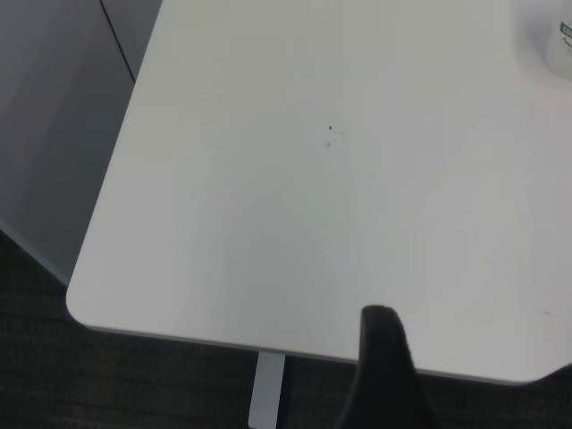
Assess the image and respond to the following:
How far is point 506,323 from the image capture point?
0.47 m

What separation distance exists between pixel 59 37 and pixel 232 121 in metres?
0.56

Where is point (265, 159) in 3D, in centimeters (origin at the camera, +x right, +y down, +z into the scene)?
(-2.6, -6.2, 55.3)

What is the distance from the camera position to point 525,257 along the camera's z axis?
19.53 inches

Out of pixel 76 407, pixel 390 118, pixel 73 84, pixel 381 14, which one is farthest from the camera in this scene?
pixel 76 407

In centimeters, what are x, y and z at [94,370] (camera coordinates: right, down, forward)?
(-47.7, 36.2, 133.4)

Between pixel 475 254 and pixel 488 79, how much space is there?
0.677 feet

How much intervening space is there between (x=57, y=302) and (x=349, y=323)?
3.772 ft

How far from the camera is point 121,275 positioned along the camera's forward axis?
0.50 meters

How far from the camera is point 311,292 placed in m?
0.49

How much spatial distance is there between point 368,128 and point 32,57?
63.0 cm

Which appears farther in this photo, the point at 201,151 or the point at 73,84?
the point at 73,84

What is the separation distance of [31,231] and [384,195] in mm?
740

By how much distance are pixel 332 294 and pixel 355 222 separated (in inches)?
2.99

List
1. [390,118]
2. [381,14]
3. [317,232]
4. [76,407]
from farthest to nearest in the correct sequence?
[76,407], [381,14], [390,118], [317,232]

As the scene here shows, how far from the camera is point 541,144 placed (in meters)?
0.55

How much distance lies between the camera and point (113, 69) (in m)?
1.15

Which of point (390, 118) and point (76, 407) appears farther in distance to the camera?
point (76, 407)

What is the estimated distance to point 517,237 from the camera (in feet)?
1.66

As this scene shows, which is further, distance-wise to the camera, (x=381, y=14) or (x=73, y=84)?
(x=73, y=84)

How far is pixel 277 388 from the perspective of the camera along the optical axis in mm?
1273

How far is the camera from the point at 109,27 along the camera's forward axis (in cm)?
110.8

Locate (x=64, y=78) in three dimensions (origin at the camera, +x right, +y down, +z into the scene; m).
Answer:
(-0.409, -0.258, 0.996)
